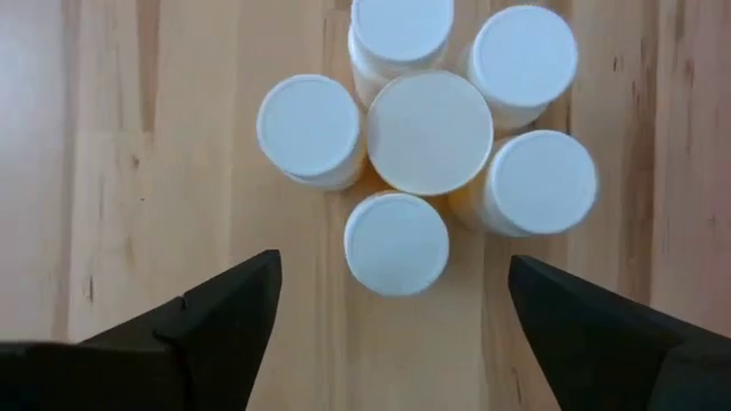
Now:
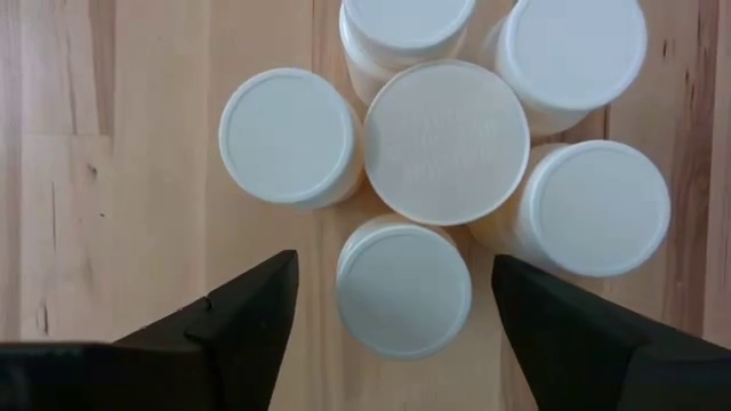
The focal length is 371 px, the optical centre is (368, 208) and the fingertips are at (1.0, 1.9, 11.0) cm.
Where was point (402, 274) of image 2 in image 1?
[395, 231]
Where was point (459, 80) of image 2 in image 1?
[439, 86]
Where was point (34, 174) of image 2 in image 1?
[86, 167]
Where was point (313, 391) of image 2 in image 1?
[320, 349]
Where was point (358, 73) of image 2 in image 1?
[361, 79]
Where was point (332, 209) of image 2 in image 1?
[338, 194]
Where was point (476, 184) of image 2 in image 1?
[452, 163]
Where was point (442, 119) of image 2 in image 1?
[426, 114]
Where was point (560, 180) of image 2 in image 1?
[514, 161]
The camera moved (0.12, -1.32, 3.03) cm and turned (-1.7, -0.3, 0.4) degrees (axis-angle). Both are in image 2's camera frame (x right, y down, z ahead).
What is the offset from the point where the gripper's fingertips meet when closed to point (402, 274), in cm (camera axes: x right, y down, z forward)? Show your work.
Match in image 1: (395, 231)
Lens distortion: small
Corrected for the turn = (395, 231) rotated by (1.7, 0.3, -0.4) degrees = (397, 220)
Shift in y = 220 - 274 = -54 px
Pixels from centre = 220 - 208 = 12 px
Depth = (focal length × move down - pixels from centre × move ahead) / shift = (371 × (-1.32) - 12 × 3.03) / (-54) = (-489.72 - 36.36) / (-54) = -526.08 / (-54) = 9.7 cm
Right of the camera = (x - centre x) × depth / focal length = (402 - 368) × 9.7 / 371 = 0.9 cm
Down from the camera = (y - centre y) × depth / focal length = (274 - 208) × 9.7 / 371 = 1.7 cm
Offset = (right, down, depth) - fingertips = (0.9, 1.7, 9.7) - (1.0, 1.9, 11.0) = (-0.1, -0.2, -1.3) cm
Between the fingers? yes
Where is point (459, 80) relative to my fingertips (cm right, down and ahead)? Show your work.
Match in image 1: (439, 86)
Lens distortion: small
Corrected for the turn = (439, 86) rotated by (1.7, 0.3, -0.4) degrees = (441, 73)
Shift in x = 441 - 459 = -18 px
Pixels from centre = 441 - 368 = 73 px
Depth = (focal length × move right - pixels from centre × move ahead) / shift = (371 × 0.12 - 73 × 3.03) / (-18) = (44.52 - 221.19) / (-18) = -176.67 / (-18) = 9.8 cm
Right of the camera = (x - centre x) × depth / focal length = (459 - 368) × 9.8 / 371 = 2.4 cm
Down from the camera = (y - centre y) × depth / focal length = (80 - 208) × 9.8 / 371 = -3.4 cm
Offset = (right, down, depth) - fingertips = (2.4, -3.4, 9.8) - (1.0, 1.9, 11.0) = (1.4, -5.3, -1.2) cm
Between the fingers? no
